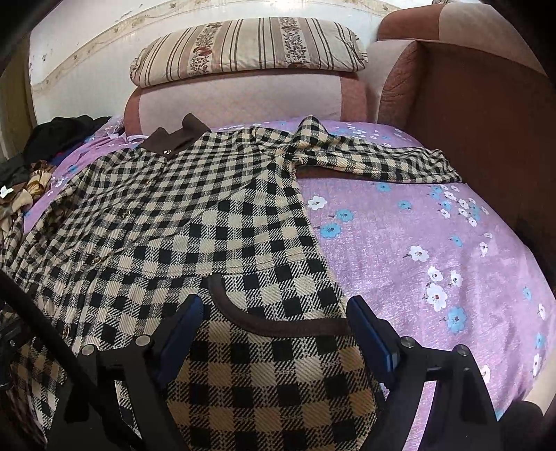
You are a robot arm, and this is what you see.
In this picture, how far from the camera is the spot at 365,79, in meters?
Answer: The spot at 365,79 sits about 0.529m away.
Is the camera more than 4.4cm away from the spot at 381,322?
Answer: yes
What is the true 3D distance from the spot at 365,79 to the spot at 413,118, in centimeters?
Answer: That's roughly 21.0cm.
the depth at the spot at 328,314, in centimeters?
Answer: I'd estimate 15.4cm.
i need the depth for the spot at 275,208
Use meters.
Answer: Around 0.247m.
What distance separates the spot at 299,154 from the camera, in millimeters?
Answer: The depth is 281mm.
